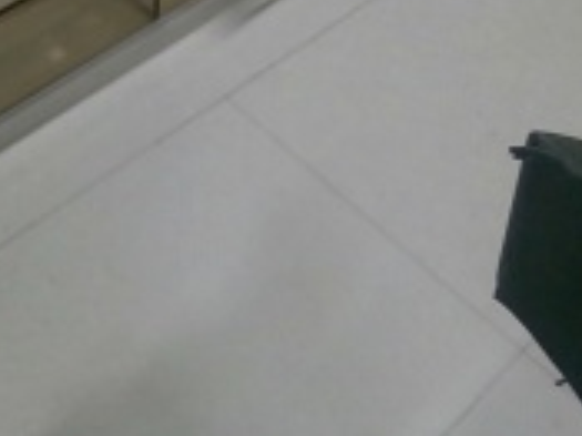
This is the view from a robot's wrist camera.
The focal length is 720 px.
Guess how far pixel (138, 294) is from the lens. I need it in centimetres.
15.1 centimetres

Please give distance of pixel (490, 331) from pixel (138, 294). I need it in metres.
0.076 metres

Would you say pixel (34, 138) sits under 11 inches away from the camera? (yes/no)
yes

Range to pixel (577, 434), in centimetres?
15.1 centimetres

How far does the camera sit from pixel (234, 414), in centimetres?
14.1 centimetres

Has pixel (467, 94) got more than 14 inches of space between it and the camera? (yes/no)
no

